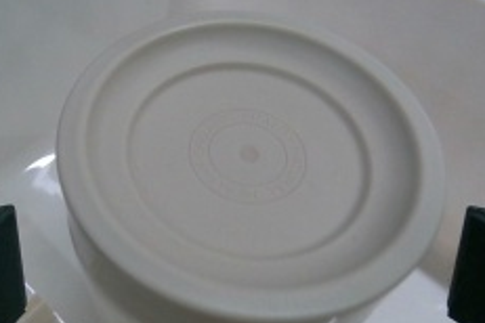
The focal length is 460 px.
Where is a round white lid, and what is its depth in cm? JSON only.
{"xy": [248, 158], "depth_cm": 9.6}
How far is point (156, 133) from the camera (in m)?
0.10
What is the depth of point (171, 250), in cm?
8.1
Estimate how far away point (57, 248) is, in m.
0.17
